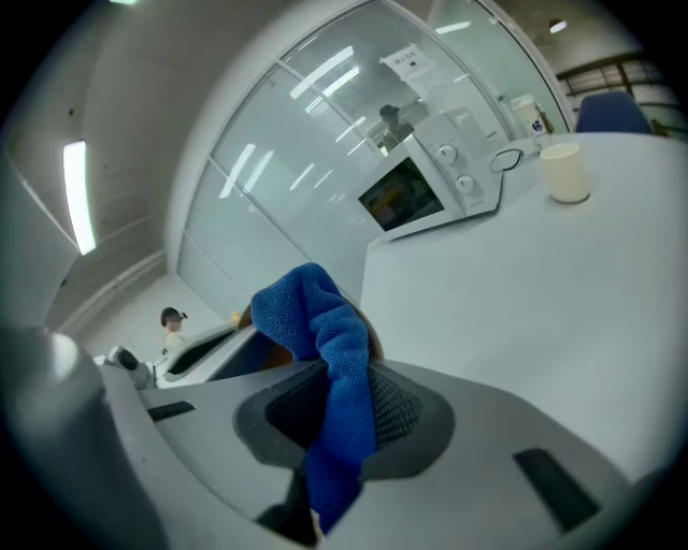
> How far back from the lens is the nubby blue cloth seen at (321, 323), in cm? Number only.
9.5
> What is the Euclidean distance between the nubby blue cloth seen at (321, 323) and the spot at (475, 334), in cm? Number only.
20.2
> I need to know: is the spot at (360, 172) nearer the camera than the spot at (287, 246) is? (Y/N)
Y
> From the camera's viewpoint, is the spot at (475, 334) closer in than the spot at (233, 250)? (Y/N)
Y
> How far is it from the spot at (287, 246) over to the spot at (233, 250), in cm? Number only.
72.5
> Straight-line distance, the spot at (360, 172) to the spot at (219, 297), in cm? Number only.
251.6
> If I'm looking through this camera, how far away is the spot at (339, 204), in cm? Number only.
124.7
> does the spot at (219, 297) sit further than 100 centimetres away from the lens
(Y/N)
Y
